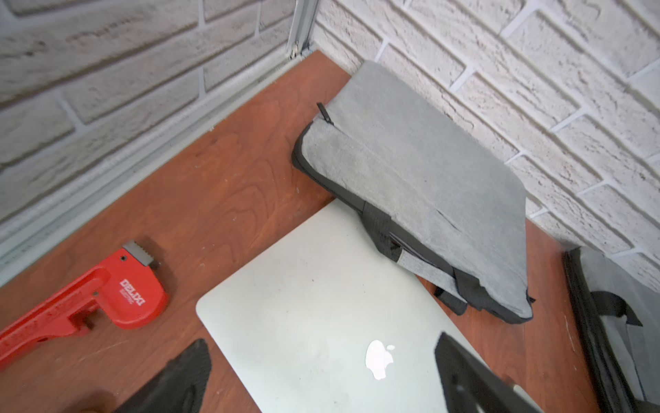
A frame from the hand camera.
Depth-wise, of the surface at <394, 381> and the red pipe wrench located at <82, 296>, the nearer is the red pipe wrench located at <82, 296>.
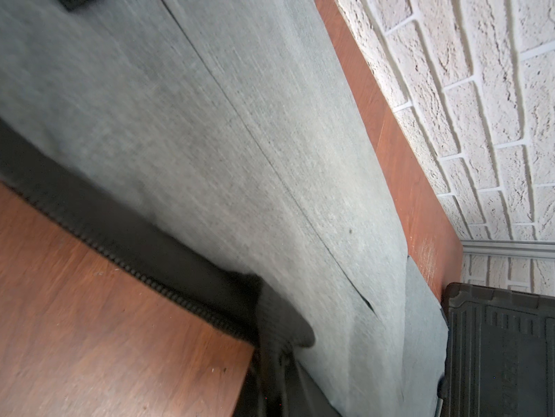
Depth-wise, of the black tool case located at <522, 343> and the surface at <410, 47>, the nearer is the surface at <410, 47>.
